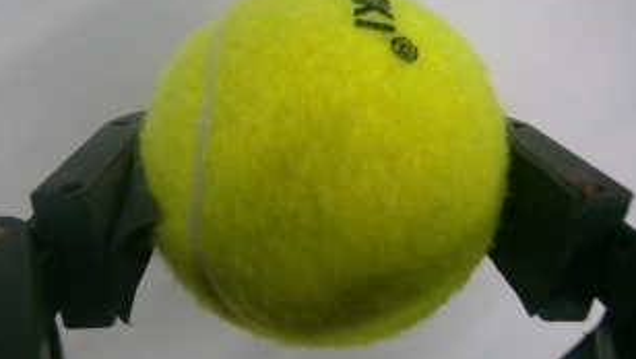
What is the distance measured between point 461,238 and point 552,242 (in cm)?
1.7

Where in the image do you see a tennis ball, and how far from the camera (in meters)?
[325,164], 0.056 meters

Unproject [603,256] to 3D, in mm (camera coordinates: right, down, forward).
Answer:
(42, 11, 69)

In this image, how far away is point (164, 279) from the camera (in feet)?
0.529

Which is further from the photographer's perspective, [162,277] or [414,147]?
[162,277]

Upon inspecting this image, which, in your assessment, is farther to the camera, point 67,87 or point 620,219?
point 67,87

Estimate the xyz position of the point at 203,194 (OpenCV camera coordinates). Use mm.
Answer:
(-15, 2, 60)

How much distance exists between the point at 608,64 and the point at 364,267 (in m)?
0.201

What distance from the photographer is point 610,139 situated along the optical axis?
21.4cm

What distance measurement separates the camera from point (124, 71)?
14.6 cm

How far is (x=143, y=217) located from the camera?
0.070 m

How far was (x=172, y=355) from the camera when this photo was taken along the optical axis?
167mm

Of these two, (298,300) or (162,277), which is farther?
(162,277)

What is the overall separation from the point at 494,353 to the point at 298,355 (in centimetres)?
9.5

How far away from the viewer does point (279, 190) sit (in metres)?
0.057

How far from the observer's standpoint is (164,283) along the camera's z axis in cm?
16.1

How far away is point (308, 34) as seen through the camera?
2.41 inches
